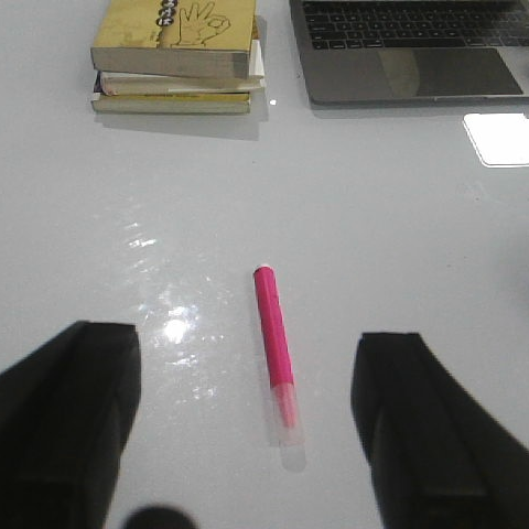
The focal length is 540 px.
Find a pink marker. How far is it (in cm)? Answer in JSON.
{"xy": [290, 430], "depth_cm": 34.0}
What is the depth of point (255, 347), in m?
0.376
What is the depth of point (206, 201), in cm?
46.3
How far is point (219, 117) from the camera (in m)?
0.535
